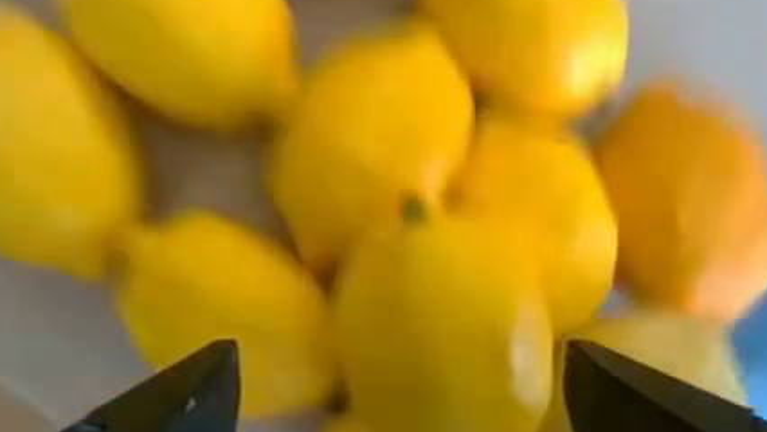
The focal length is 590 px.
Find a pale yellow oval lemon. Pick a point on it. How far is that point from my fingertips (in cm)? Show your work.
Where the fingertips would meet: at (414, 370), depth ~ 10.9 cm
Pale yellow oval lemon: at (173, 9), depth ~ 13.7 cm
Forward = object depth - fingertip depth = 13.7 - 10.9 = 2.8 cm
Right of the fingertips ~ -5.3 cm
Down from the fingertips ~ -7.9 cm
Total distance = sqrt(forward**2 + right**2 + down**2) = sqrt(2.8**2 + (-5.3)**2 + (-7.9)**2) = 9.9 cm
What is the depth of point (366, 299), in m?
0.148
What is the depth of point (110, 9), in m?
0.138
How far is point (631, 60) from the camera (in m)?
0.205
